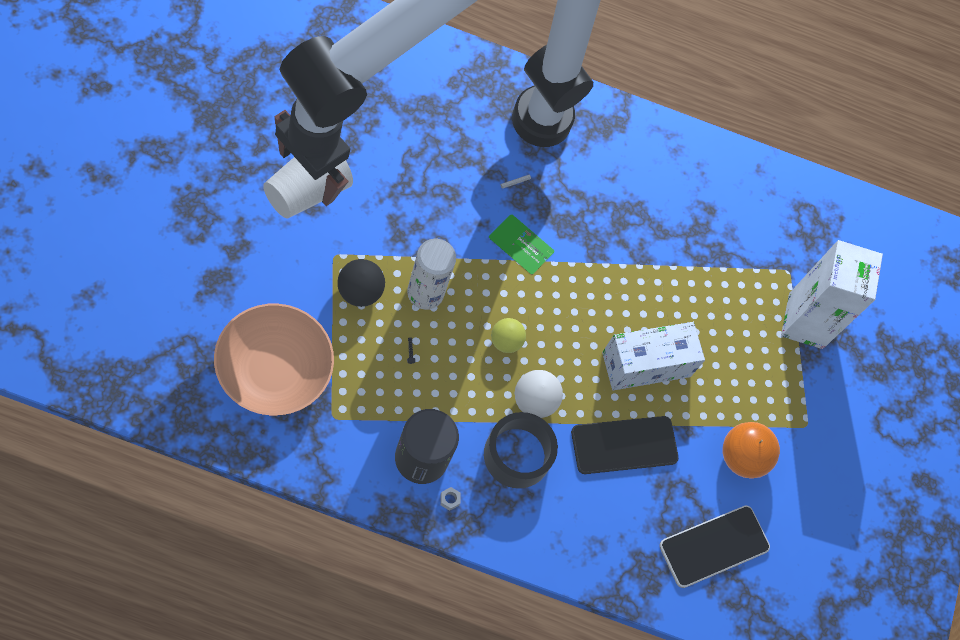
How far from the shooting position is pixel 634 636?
9.083ft

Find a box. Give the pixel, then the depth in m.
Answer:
[832,294], 1.962 m

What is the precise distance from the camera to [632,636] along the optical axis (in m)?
2.77

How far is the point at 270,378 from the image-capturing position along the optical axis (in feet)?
6.47

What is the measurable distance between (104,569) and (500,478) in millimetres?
1040

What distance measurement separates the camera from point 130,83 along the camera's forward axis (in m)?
2.11

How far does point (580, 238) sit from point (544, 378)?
264 millimetres

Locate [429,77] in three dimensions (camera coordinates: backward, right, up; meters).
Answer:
(-2.190, -0.077, 0.369)

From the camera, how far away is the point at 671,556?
77.25 inches

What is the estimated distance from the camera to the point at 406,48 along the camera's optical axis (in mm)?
1626

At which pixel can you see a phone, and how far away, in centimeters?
(714,546), 197.7 centimeters

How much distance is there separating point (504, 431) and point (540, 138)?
0.45 meters

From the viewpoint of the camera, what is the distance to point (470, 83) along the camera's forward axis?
2.20 meters

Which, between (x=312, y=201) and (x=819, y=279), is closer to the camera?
(x=312, y=201)

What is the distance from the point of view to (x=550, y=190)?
7.055 ft

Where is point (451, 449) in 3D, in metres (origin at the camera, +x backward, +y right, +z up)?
(-1.863, -0.037, -0.168)

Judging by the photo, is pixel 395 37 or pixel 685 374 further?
pixel 685 374

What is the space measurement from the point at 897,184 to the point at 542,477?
63.74 inches

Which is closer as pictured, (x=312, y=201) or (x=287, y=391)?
(x=312, y=201)
